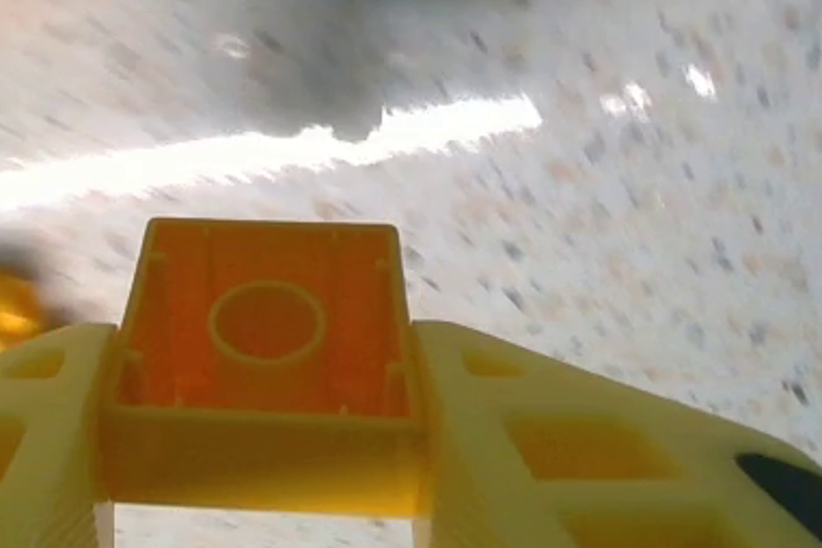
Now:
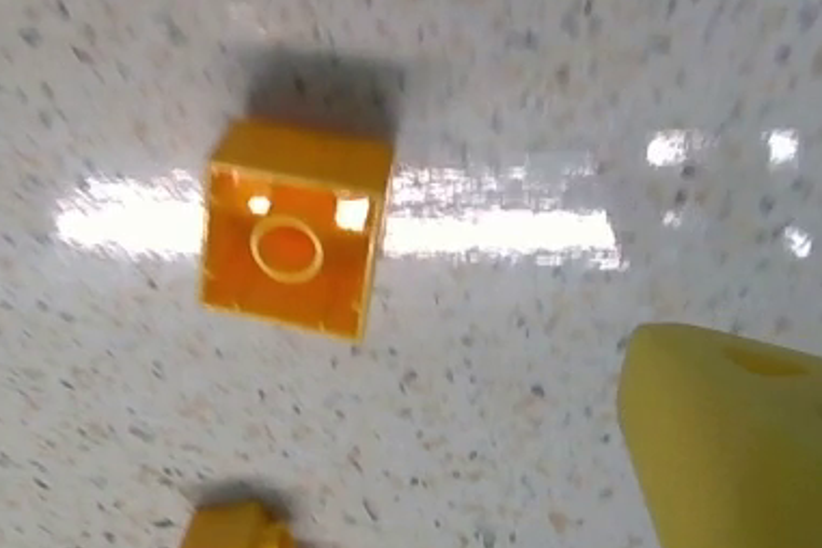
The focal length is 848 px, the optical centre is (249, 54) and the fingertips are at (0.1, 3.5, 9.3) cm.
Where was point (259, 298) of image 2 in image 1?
out of view
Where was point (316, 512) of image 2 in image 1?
[63, 264]
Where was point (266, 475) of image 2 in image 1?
out of view
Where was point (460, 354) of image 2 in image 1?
[176, 19]
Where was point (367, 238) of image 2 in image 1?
out of view
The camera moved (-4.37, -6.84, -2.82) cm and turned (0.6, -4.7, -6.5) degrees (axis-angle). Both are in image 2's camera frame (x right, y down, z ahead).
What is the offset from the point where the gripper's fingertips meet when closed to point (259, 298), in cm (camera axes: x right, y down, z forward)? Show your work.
Match in image 1: out of view, so can't triangulate
Depth ≈ 15.5 cm
Right of the camera = (x − centre x) × depth ÷ focal length = (259 − 249) × 15.5 ÷ 848 = 0.2 cm
Down from the camera = (y − centre y) × depth ÷ focal length = (298 − 54) × 15.5 ÷ 848 = 4.5 cm
Offset = (right, down, depth) − fingertips = (0.2, 4.5, 15.5) − (0.1, 3.5, 9.3) = (0.1, 1.0, 6.2) cm
If I closed now, would that point be between the fingertips? no
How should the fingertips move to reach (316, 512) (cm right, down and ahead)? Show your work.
Match in image 1: (63, 264)
Lens distortion: small
With the camera's turn undone = (63, 264) rotated by (-0.6, 4.7, 6.5) degrees = (112, 252)
Disparity in y = 252 − 512 = -260 px
Pixels from centre = 252 − 54 = 198 px
Depth = (focal length × move down − pixels from centre × move ahead) ÷ disparity = (848 × (-6.84) − 198 × (-2.82)) ÷ (-260) = (-5800.32 − (-558.36)) ÷ (-260) = -5241.96 ÷ (-260) = 20.2 cm
Right of the camera = (x − centre x) × depth ÷ focal length = (316 − 249) × 20.2 ÷ 848 = 1.6 cm
Down from the camera = (y − centre y) × depth ÷ focal length = (512 − 54) × 20.2 ÷ 848 = 10.9 cm
Offset = (right, down, depth) − fingertips = (1.6, 10.9, 20.2) − (0.1, 3.5, 9.3) = (1.5, 7.4, 10.9) cm
If I closed now, would that point be between the fingertips? no
